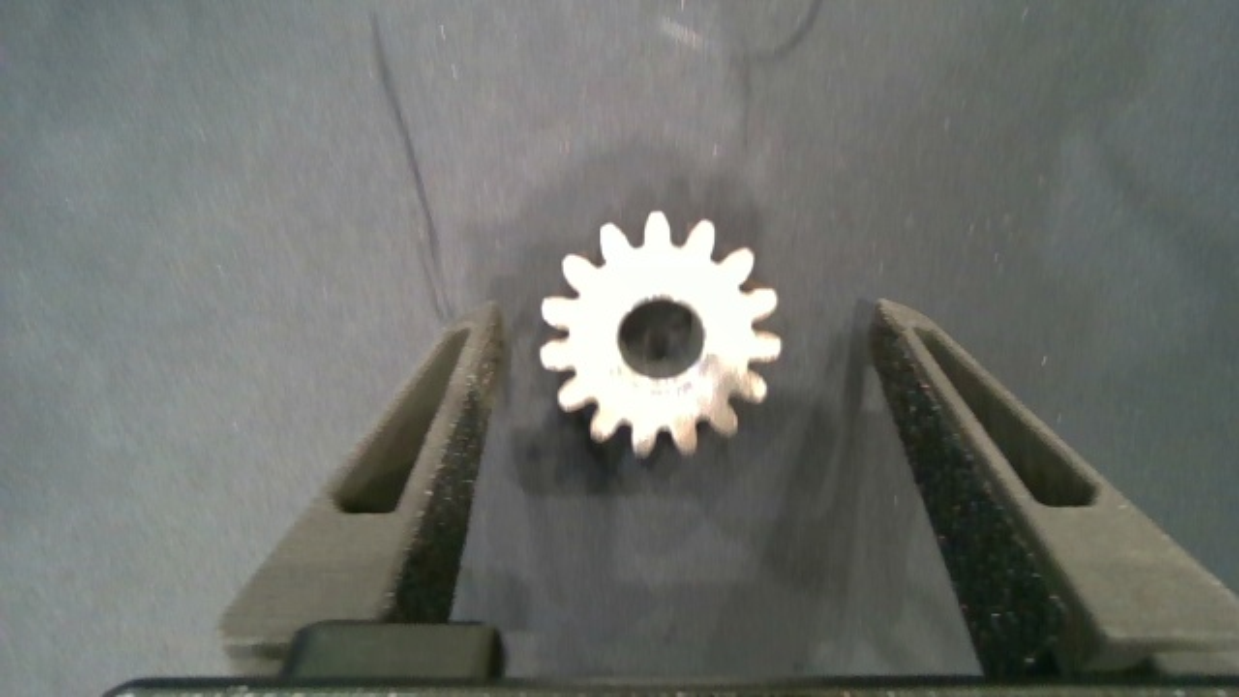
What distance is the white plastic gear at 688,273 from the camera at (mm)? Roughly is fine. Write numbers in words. One hundred five millimetres.
